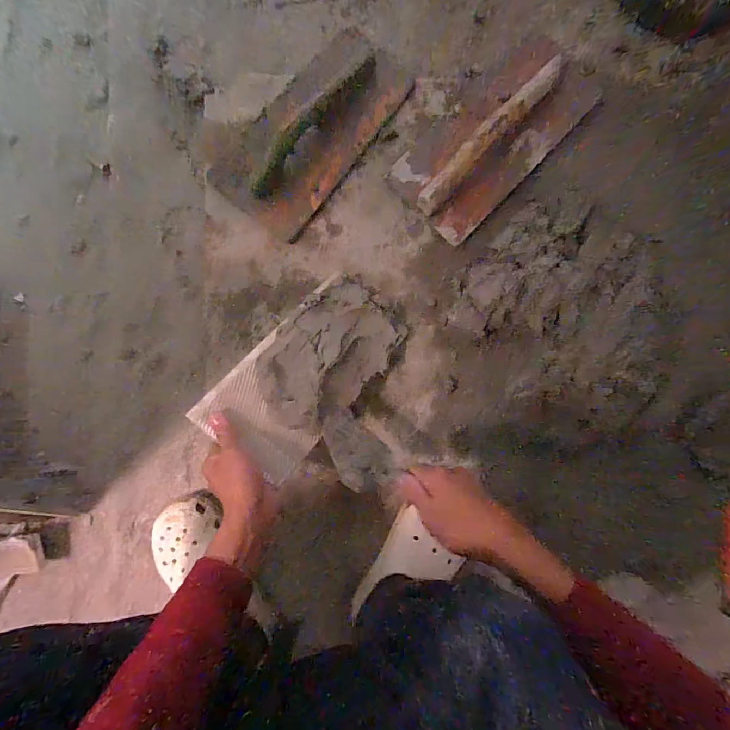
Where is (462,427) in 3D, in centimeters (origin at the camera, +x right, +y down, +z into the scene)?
(13.9, 9.0, 55.3)

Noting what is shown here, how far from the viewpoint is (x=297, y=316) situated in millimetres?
498

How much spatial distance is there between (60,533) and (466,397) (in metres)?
0.593

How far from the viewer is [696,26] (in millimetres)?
483

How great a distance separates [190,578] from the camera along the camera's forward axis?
349 millimetres

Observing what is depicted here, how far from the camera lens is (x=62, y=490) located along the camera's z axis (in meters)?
0.536

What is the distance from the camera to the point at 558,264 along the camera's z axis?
47.7 centimetres

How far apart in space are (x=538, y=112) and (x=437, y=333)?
0.329 metres

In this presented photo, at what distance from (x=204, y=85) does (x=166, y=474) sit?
559mm

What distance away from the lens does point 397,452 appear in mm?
552

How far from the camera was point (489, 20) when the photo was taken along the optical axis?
0.579 m

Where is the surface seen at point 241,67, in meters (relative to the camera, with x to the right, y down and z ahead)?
(-0.181, -0.435, 0.566)

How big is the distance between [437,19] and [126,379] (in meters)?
0.698

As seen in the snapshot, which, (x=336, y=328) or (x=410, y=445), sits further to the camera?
(x=410, y=445)

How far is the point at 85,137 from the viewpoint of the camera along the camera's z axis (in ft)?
1.827

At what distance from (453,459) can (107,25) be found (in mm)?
801

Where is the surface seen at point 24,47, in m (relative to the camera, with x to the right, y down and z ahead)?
(-0.490, -0.457, 0.557)

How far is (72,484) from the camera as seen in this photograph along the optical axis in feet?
1.767

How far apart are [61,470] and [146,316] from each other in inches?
9.59

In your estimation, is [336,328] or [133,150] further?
[133,150]

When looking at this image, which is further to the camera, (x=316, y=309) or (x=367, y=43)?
(x=367, y=43)
